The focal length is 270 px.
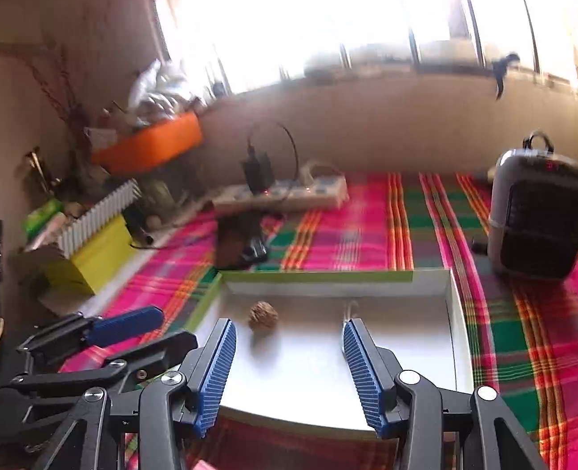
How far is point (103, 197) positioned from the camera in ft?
1.69

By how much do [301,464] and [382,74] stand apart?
0.59 m

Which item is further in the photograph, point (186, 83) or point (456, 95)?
point (186, 83)

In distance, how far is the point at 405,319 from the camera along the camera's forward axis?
22.5 centimetres

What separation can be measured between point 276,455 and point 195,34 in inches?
31.17

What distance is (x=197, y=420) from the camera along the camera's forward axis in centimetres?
6.1

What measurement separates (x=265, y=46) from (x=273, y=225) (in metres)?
0.41

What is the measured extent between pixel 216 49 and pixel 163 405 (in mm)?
702

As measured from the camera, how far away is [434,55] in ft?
1.30

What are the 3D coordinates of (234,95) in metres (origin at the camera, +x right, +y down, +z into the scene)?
(-0.125, -0.325, 0.567)

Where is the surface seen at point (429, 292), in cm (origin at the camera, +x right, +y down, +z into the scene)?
(13.6, 5.3, 23.5)

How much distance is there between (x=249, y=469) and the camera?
0.466ft

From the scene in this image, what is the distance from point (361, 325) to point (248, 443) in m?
0.14

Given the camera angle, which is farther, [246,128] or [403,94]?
[246,128]

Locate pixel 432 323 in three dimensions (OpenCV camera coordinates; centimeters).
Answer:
(12.9, 7.7, 21.2)

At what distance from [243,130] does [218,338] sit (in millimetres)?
580

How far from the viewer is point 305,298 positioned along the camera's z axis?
28.0 cm

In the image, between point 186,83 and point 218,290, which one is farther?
point 186,83

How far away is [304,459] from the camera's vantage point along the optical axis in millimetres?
143

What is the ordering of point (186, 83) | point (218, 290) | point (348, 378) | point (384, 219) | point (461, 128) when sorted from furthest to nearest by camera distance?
1. point (186, 83)
2. point (461, 128)
3. point (384, 219)
4. point (218, 290)
5. point (348, 378)

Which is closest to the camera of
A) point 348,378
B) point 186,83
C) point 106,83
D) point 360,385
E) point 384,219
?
point 360,385

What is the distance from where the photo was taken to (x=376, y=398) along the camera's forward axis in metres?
0.07

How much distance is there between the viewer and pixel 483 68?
351mm
